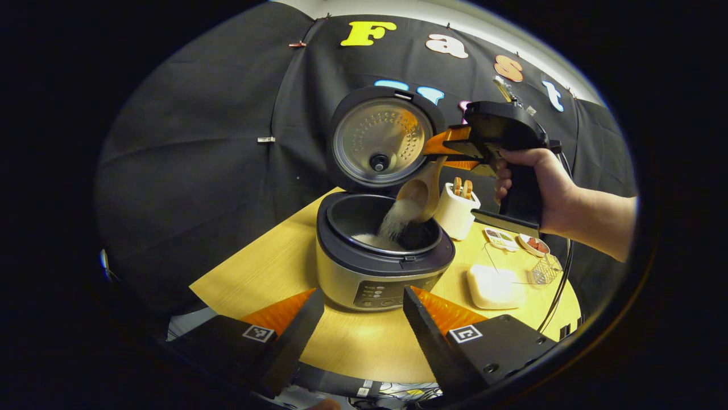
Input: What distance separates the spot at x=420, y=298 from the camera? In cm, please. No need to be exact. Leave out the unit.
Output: 12
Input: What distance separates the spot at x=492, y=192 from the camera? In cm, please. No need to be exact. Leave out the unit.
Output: 73
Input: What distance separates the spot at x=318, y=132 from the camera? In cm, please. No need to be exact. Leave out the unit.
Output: 78
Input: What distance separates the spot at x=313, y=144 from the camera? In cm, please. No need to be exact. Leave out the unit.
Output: 81
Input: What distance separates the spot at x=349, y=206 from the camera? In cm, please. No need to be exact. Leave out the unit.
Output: 37
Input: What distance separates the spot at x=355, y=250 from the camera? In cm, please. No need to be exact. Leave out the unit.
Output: 23
